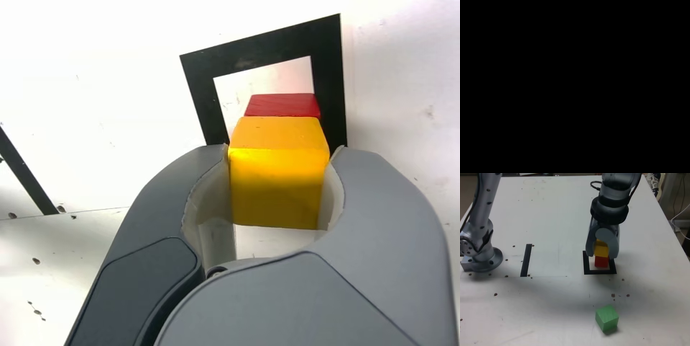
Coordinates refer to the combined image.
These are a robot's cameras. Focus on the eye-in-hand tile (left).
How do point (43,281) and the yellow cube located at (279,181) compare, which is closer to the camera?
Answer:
The yellow cube located at (279,181) sits closer.
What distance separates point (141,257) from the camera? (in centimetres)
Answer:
It's 7.2 centimetres away.
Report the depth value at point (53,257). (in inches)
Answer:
12.4 inches from the camera.
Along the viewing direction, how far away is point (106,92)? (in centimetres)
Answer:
That's 20.1 centimetres.
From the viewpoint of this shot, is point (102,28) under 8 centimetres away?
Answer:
no
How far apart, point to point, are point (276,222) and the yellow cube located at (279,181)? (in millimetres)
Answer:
Just about 20 millimetres.
